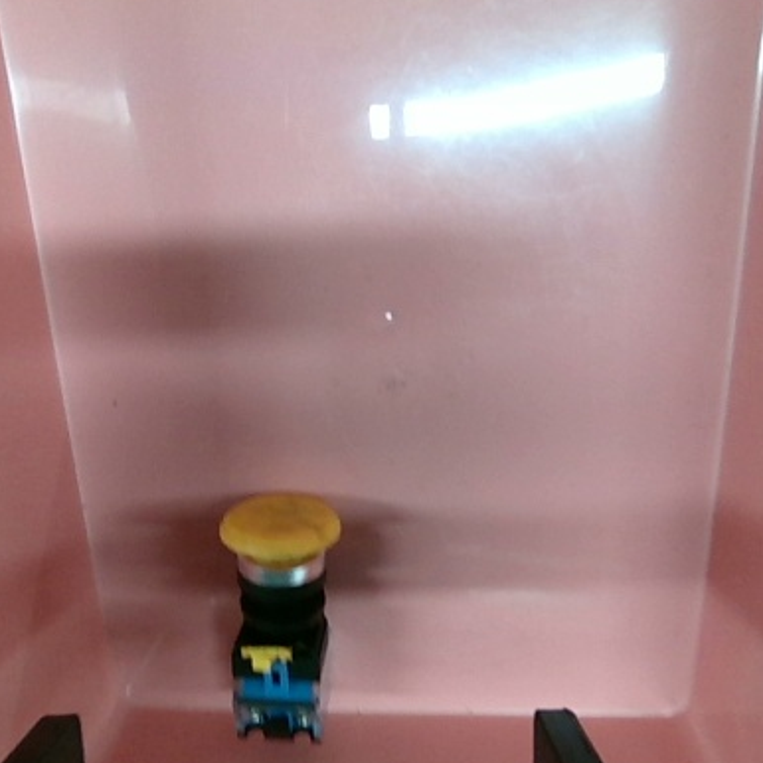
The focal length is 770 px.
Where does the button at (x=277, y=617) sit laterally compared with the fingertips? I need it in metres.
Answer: left 0.015 m
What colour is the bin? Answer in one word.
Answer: Pink
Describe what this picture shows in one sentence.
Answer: A push button with a yellow mushroom-shaped top and a black body sits in a pink bin, with two dark gripper tips at the bottom edge of the view.
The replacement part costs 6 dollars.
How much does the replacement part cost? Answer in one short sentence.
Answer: The replacement part costs 6 dollars.
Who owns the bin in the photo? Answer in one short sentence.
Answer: I can't tell who owns it from the photo.
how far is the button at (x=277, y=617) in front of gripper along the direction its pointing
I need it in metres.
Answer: 0.081 m
